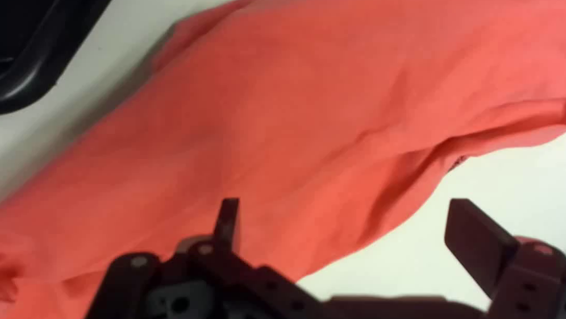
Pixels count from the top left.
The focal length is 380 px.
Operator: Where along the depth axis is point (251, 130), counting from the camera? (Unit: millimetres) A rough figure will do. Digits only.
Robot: 178
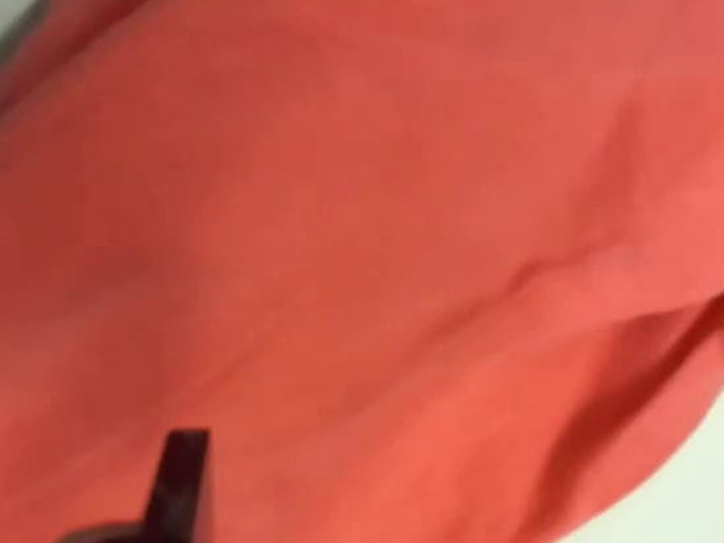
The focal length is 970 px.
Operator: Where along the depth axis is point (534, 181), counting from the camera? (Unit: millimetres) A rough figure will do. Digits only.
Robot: 193
